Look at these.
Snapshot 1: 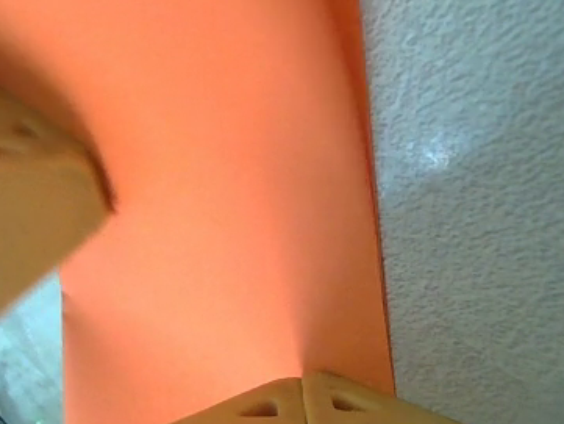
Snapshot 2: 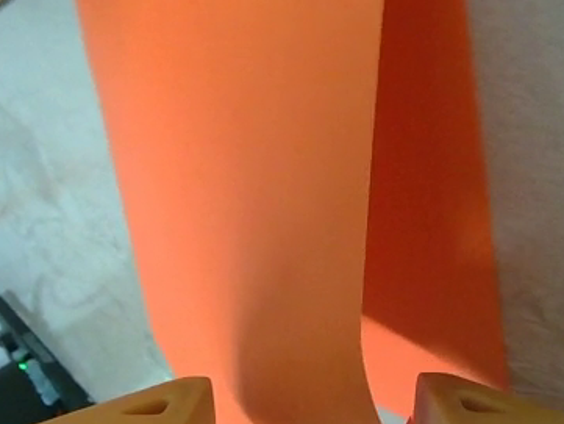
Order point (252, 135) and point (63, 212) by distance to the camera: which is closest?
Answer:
point (252, 135)
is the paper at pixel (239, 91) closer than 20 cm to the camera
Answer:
yes
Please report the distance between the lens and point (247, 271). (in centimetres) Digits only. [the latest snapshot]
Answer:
11.4
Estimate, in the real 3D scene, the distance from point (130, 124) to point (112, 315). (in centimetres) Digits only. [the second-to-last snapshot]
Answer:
6.4
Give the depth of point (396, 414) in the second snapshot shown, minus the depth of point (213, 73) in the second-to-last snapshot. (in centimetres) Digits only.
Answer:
5.0
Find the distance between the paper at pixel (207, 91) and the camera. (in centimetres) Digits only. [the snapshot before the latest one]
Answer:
7.2
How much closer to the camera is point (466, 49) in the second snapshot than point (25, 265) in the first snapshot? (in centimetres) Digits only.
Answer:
3.3
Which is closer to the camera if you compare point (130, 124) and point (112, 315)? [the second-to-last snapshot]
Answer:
point (130, 124)
